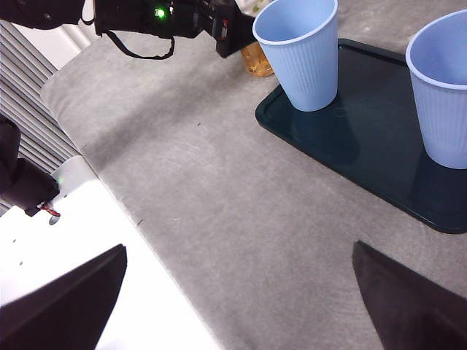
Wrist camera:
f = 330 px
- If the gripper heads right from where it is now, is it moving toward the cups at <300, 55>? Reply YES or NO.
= YES.
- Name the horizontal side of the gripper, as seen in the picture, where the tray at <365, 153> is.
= right
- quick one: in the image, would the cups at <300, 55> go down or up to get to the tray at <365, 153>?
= down
